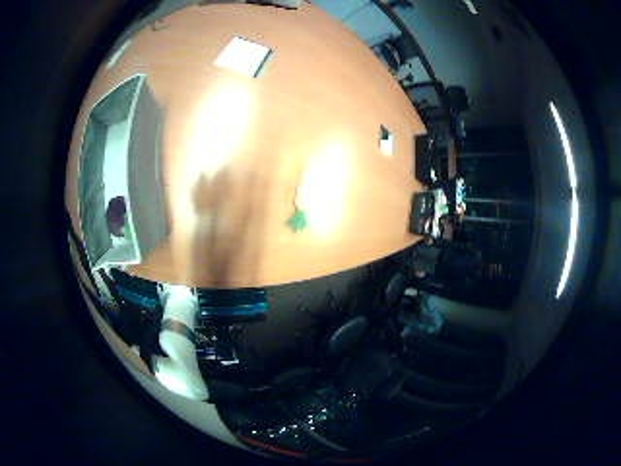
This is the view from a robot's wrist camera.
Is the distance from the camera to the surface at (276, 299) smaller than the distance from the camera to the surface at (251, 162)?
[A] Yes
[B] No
B
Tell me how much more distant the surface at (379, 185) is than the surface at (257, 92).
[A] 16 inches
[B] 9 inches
A
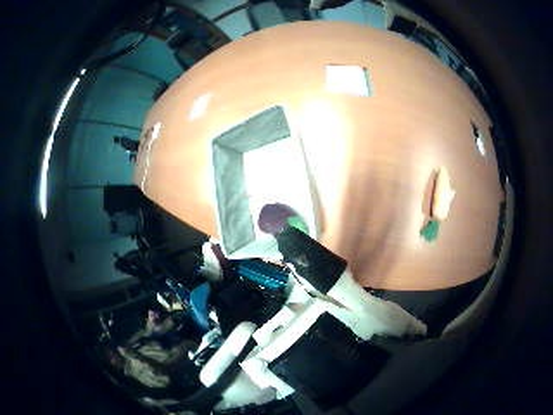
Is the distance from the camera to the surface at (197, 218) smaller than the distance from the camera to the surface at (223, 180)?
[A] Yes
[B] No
B
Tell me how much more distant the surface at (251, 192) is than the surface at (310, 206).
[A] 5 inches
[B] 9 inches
B
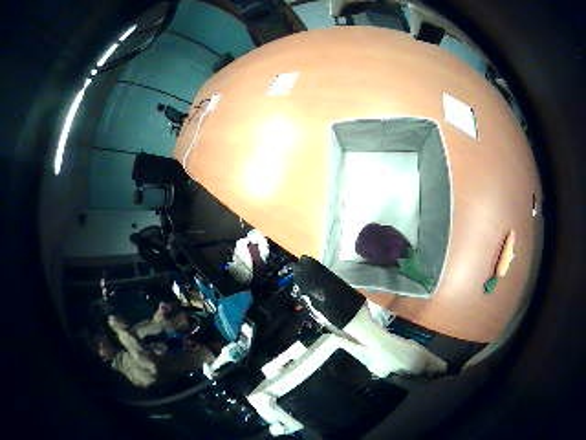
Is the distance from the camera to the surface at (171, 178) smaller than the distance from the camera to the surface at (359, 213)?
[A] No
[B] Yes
A
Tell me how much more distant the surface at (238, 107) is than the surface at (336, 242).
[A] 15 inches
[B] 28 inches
A
